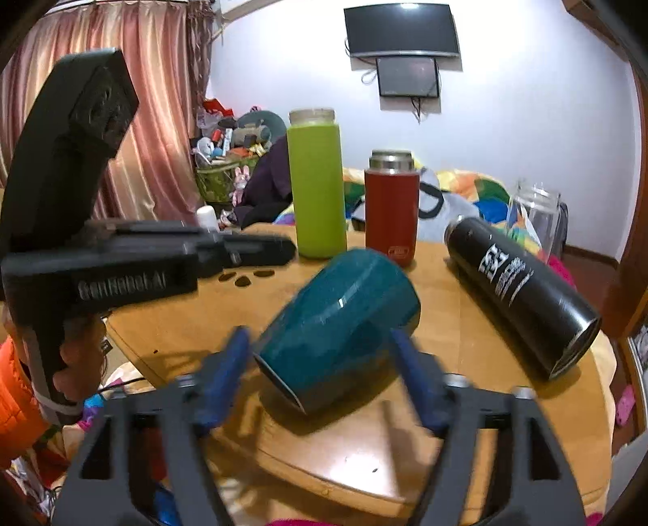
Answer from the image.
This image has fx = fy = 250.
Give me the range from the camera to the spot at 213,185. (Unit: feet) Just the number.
5.9
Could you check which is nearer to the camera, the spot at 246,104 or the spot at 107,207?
spot at 107,207
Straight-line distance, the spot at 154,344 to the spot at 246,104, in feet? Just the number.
7.4
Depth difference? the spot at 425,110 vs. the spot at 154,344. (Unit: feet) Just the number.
3.7
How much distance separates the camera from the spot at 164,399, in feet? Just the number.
0.2
